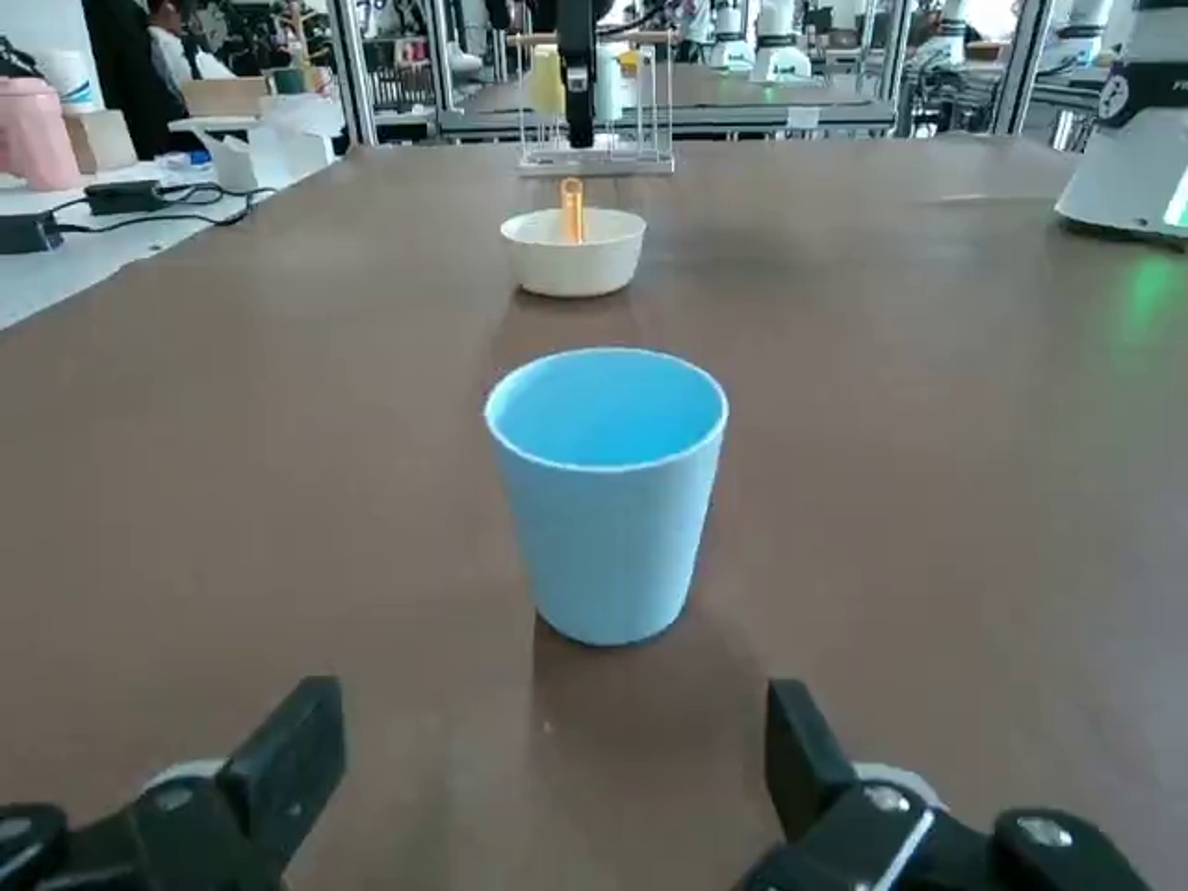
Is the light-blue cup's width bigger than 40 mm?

Yes.

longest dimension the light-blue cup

Approximately 101 mm.

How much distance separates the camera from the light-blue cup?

Approximately 263 mm.

